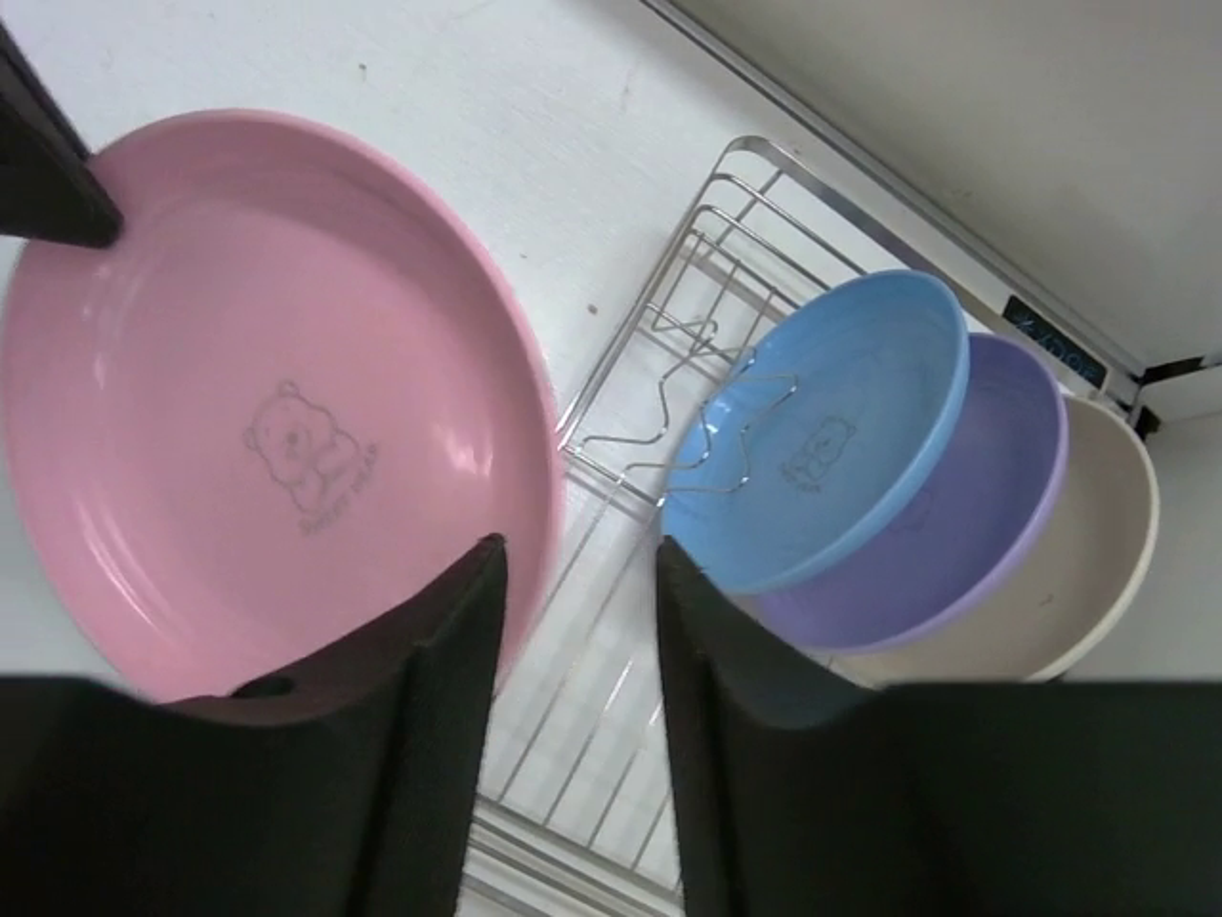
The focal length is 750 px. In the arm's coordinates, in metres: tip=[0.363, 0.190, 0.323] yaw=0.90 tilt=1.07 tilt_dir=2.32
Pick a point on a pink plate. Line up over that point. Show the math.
Pink plate: pixel (277, 402)
Going straight down, the gripper lands at: (460, 579)
Offset right in the picture ≈ -0.077 m
Offset up in the picture ≈ 0.054 m
Picture right, in the arm's axes = (cos(yaw), sin(yaw)) = (cos(0.90), sin(0.90)) = (0.622, 0.783)
Picture up, in the arm's axes = (-sin(yaw), cos(yaw)) = (-0.783, 0.622)
Move = offset right · picture right + offset up · picture up = -0.077 · (0.622, 0.783) + 0.054 · (-0.783, 0.622) = (-0.090, -0.027) m
New position = tip + move = (0.363, 0.190) + (-0.090, -0.027) = (0.273, 0.163) m
Length of the move = √((-0.090)² + (-0.027)²) = 0.094 m
Lined up before moving (within 0.02 m)? 0.094 ≥ 0.02, so no
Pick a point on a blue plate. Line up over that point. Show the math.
Blue plate: pixel (833, 425)
Going straight down, the gripper lands at: (460, 579)
Offset right in the picture ≈ 0.184 m
Offset up in the picture ≈ 0.082 m
Picture right, in the arm's axes = (cos(yaw), sin(yaw)) = (cos(0.90), sin(0.90)) = (0.622, 0.783)
Picture up, in the arm's axes = (-sin(yaw), cos(yaw)) = (-0.783, 0.622)
Move = offset right · picture right + offset up · picture up = 0.184 · (0.622, 0.783) + 0.082 · (-0.783, 0.622) = (0.050, 0.195) m
New position = tip + move = (0.363, 0.190) + (0.050, 0.195) = (0.413, 0.385) m
Length of the move = √(0.050² + 0.195²) = 0.201 m
Lined up before moving (within 0.02 m)? 0.201 ≥ 0.02, so no
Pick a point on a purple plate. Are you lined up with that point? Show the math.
Purple plate: pixel (982, 507)
Going straight down, the gripper lands at: (460, 579)
Offset right in the picture ≈ 0.234 m
Offset up in the picture ≈ 0.035 m
Picture right, in the arm's axes = (cos(yaw), sin(yaw)) = (cos(0.90), sin(0.90)) = (0.622, 0.783)
Picture up, in the arm's axes = (-sin(yaw), cos(yaw)) = (-0.783, 0.622)
Move = offset right · picture right + offset up · picture up = 0.234 · (0.622, 0.783) + 0.035 · (-0.783, 0.622) = (0.118, 0.205) m
New position = tip + move = (0.363, 0.190) + (0.118, 0.205) = (0.481, 0.395) m
Length of the move = √(0.118² + 0.205²) = 0.237 m
Lined up (within 0.02 m)? 0.237 ≥ 0.02, so no
